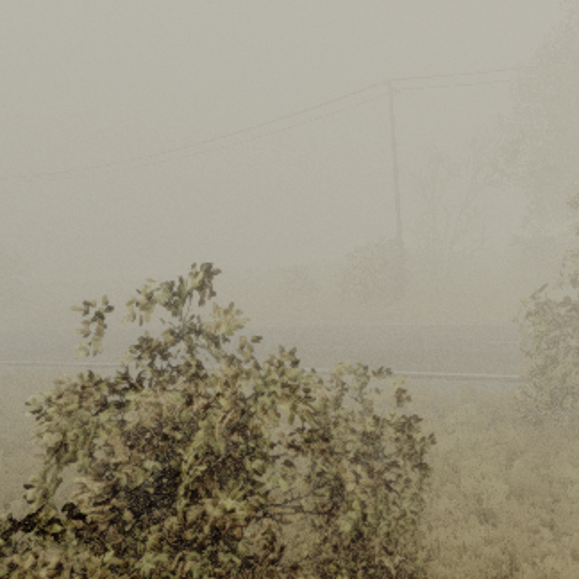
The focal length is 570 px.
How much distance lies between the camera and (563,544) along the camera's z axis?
976cm

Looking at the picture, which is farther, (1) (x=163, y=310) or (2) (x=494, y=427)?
(1) (x=163, y=310)

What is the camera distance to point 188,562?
575cm

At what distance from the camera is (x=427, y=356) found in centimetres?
2128

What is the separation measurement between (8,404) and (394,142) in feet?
77.4

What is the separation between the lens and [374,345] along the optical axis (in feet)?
77.3

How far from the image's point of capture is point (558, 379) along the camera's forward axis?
13.7m

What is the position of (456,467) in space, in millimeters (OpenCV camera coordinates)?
(3924, 4245, 13377)

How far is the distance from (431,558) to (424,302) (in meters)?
22.9

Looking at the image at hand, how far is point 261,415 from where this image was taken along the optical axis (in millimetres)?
5631

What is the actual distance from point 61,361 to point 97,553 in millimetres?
24048

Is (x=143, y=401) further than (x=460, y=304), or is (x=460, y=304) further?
(x=460, y=304)

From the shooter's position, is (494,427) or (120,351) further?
(120,351)

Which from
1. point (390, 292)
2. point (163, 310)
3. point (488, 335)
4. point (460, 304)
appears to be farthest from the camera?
point (163, 310)

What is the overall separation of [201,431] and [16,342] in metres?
32.4

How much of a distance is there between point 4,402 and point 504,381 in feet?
59.5

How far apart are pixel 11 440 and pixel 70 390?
13738mm

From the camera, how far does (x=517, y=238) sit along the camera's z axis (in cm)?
3385

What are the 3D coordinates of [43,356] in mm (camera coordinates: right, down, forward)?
(-12867, 3606, 29303)

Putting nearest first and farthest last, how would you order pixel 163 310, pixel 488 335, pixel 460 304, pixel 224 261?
pixel 488 335 < pixel 460 304 < pixel 163 310 < pixel 224 261

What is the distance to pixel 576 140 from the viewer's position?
29840 millimetres

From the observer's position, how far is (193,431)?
19.1 ft
